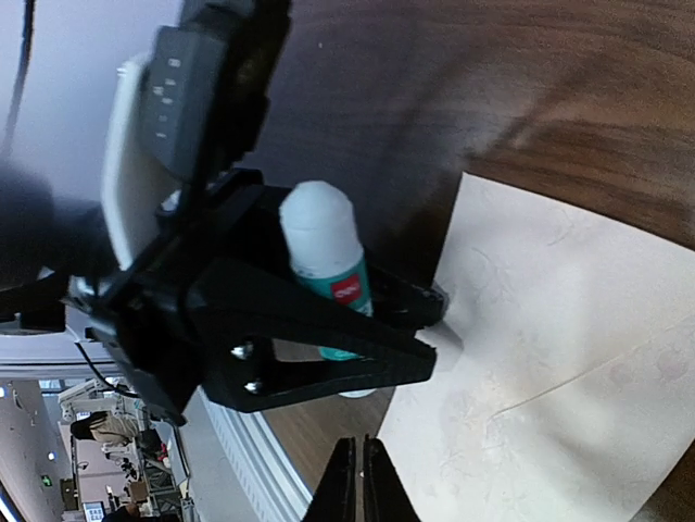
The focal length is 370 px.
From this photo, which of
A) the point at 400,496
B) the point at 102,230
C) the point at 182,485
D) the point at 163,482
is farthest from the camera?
the point at 163,482

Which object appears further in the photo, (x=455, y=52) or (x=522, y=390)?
(x=455, y=52)

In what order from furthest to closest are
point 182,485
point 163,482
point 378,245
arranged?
point 163,482, point 182,485, point 378,245

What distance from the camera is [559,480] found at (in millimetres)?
96

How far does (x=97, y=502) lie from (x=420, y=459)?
155.72 inches

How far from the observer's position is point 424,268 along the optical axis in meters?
0.151

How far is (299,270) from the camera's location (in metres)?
0.112

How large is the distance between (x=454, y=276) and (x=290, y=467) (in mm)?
207

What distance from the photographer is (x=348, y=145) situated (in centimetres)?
19.5

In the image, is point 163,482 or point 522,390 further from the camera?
point 163,482

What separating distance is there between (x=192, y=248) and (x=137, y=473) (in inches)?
158.84

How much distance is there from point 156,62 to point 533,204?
0.118 m

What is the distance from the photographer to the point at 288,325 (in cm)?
10.4

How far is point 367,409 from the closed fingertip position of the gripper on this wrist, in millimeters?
90

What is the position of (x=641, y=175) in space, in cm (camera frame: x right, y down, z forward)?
(8.3, -2.4, 8.2)

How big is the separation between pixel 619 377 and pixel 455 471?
0.079 meters

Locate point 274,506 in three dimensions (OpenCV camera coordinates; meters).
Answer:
(-0.068, 0.215, 0.267)

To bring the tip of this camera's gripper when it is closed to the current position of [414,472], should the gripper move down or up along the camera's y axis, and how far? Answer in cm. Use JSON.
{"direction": "down", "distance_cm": 4.4}

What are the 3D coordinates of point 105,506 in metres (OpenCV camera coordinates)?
(-2.282, 2.284, 2.329)

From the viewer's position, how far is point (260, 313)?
10.1 centimetres

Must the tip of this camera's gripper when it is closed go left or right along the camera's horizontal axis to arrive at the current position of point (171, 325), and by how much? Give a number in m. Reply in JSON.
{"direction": "left", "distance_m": 0.056}

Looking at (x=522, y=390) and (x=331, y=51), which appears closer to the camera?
(x=522, y=390)

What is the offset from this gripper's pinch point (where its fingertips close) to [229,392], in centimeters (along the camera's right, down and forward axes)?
(-4.6, -0.6, 3.1)

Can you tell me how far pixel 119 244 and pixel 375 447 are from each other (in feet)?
0.320

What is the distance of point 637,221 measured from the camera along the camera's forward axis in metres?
0.083

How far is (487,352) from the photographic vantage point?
12.5cm

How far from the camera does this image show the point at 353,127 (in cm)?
19.1
